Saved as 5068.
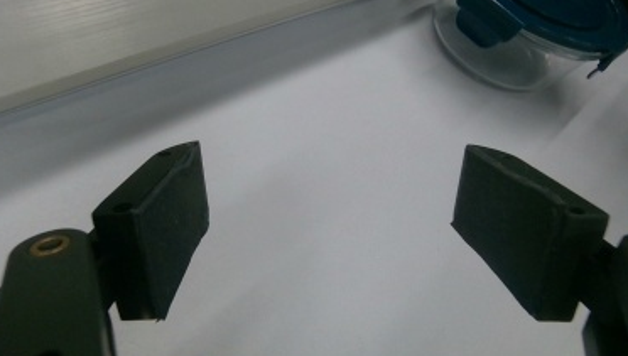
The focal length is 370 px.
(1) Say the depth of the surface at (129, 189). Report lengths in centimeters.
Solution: 7.7 cm
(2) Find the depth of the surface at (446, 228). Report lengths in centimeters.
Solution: 22.8 cm
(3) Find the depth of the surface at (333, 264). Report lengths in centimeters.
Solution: 19.6 cm
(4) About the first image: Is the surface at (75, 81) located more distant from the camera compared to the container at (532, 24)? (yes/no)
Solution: no
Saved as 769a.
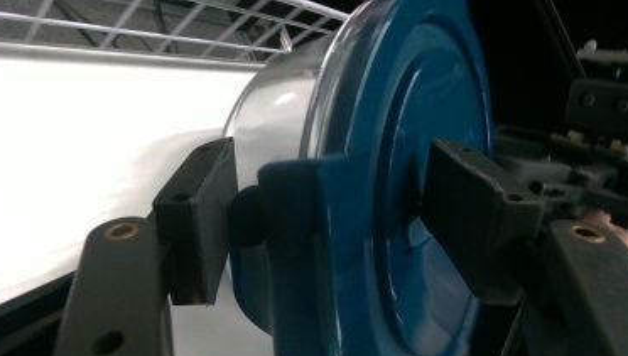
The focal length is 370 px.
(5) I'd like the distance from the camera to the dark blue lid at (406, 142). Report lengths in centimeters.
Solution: 10.3 cm
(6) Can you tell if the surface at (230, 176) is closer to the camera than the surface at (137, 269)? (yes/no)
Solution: no
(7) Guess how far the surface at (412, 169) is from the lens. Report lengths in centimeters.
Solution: 10.9 cm
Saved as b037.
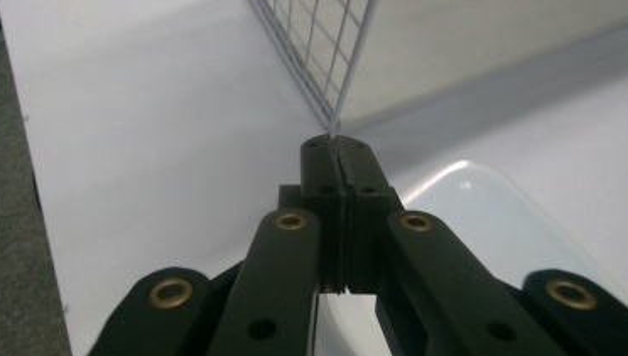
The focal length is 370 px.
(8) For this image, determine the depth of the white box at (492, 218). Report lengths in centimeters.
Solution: 23.8 cm
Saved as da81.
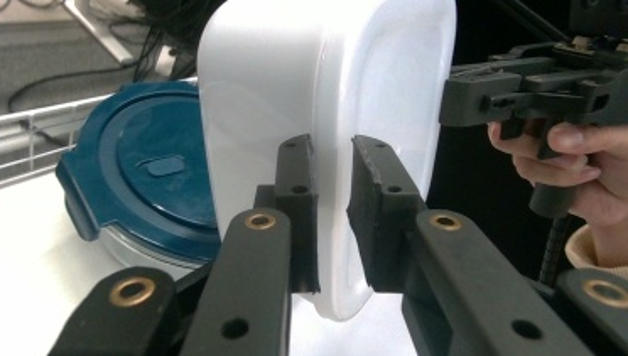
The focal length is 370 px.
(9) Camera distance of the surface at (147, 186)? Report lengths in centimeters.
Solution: 19.8 cm
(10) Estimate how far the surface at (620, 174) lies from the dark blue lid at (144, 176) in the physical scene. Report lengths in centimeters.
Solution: 28.2 cm
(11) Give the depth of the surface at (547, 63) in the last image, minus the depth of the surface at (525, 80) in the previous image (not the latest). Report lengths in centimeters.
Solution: -7.3 cm
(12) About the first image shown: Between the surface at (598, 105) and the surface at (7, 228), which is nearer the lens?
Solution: the surface at (7, 228)
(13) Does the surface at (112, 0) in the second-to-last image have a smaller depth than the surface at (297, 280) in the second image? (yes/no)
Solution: no
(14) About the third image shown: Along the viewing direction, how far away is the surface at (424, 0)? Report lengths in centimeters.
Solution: 29.4 cm
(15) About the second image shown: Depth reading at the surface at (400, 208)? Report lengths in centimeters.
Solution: 10.5 cm
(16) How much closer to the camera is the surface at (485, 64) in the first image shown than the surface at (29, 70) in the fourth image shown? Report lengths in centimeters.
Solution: 90.5 cm
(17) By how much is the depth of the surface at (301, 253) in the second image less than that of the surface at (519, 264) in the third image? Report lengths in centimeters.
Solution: 14.3 cm
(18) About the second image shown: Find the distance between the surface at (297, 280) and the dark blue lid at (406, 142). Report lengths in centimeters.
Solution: 4.8 cm
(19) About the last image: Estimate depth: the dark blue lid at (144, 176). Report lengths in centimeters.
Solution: 20.2 cm
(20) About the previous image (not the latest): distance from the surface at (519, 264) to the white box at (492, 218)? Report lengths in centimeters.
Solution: 3.1 cm
